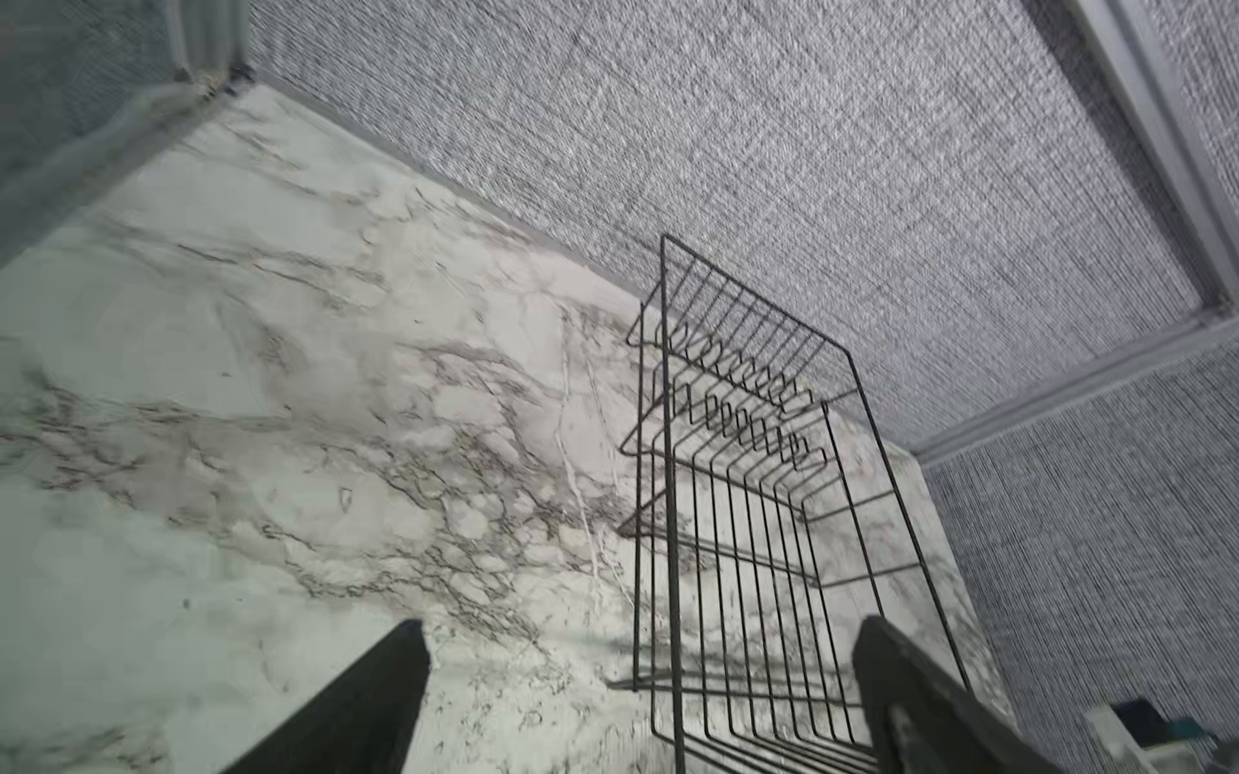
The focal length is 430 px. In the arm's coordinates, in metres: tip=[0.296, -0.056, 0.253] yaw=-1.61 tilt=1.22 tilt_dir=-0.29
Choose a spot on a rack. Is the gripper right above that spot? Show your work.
Rack: at (746, 627)
Where the gripper would land: (402, 716)
Offset right in the image ≈ 0.290 m
Offset up in the image ≈ 0.076 m
Image right, in the arm's axes = (cos(yaw), sin(yaw)) = (cos(-1.61), sin(-1.61)) = (-0.039, -0.999)
Image up, in the arm's axes = (-sin(yaw), cos(yaw)) = (0.999, -0.039)
Move = offset right × image right + offset up × image up = 0.290 × (-0.039, -0.999) + 0.076 × (0.999, -0.039) = (0.065, -0.293) m
New position = tip + move = (0.296, -0.056) + (0.065, -0.293) = (0.361, -0.349) m
Distance to move = √(0.065² + (-0.293)²) = 0.300 m
Lined up (within 0.02 m)? 0.300 ≥ 0.02, so no
